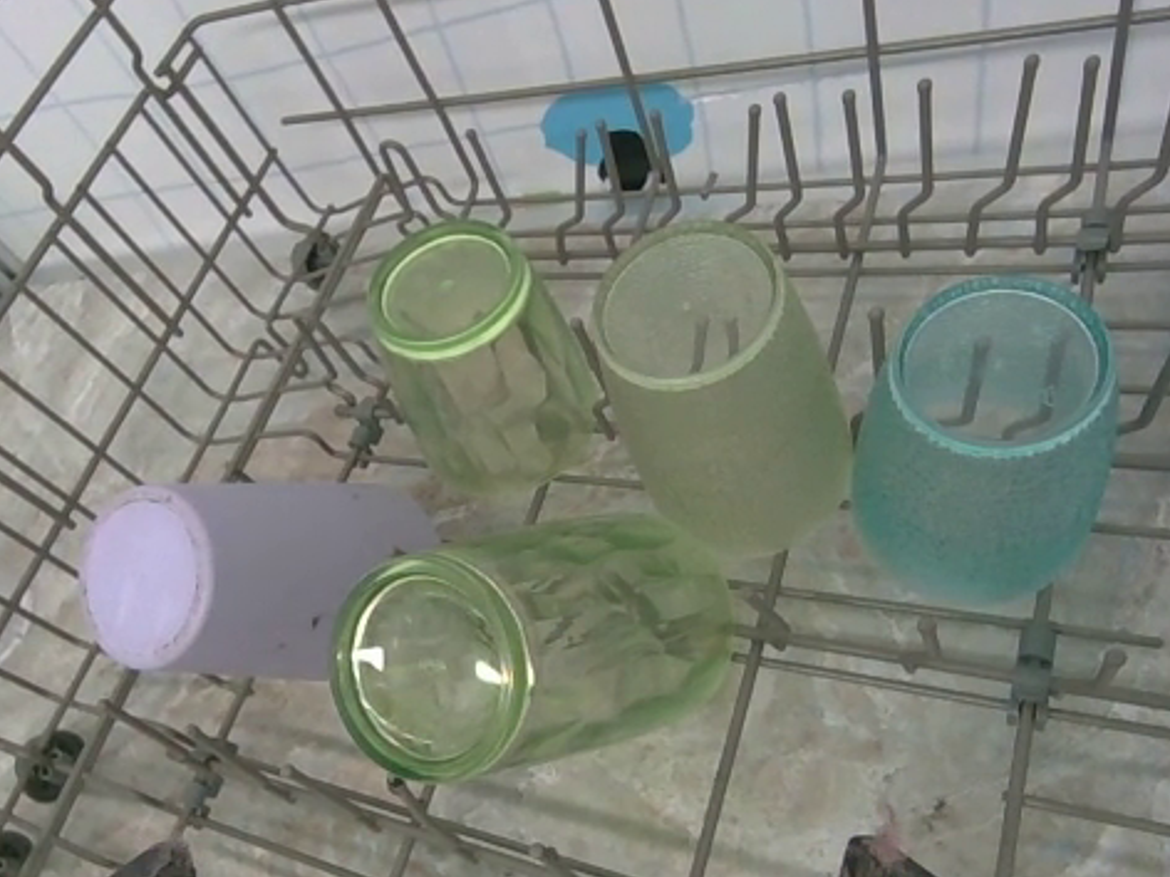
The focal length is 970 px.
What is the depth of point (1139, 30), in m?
0.417
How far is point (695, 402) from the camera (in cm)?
28.3
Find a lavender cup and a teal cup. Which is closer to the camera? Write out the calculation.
Lavender cup: pixel (251, 578), depth: about 31.3 cm
Teal cup: pixel (982, 442), depth: about 24.7 cm
Compare the depths: 24.7 < 31.3
Closer to the camera: teal cup
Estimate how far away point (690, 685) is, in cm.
32.4
